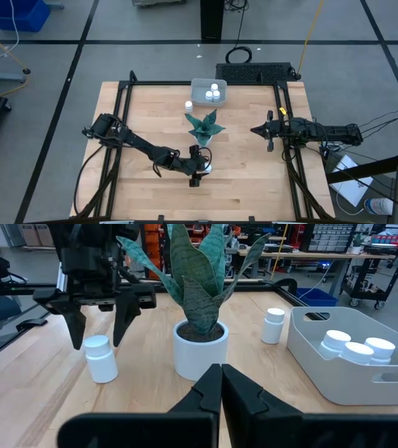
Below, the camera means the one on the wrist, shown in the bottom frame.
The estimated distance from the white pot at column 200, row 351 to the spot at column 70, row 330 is 8 inches.
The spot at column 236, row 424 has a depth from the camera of 3 inches.
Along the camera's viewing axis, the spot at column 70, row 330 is 12 inches out.
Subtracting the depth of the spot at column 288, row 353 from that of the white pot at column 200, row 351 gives -4 inches.
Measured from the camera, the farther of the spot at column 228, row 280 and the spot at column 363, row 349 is the spot at column 228, row 280.
